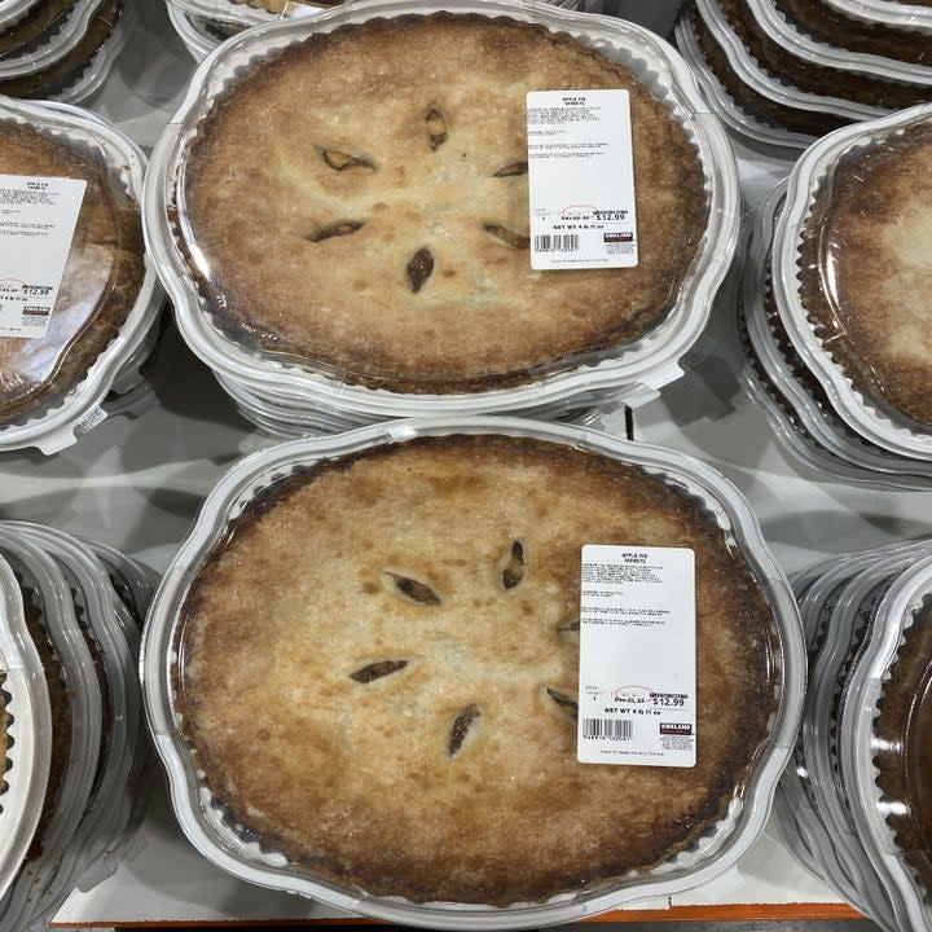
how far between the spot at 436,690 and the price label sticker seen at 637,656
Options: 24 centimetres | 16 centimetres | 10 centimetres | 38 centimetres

10 centimetres

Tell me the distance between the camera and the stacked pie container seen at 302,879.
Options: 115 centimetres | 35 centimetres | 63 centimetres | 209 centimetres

63 centimetres

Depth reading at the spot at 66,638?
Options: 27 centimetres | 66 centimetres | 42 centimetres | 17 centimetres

66 centimetres

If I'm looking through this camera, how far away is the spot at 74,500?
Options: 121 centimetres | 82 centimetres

82 centimetres

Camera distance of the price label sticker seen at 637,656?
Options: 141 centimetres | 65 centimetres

65 centimetres

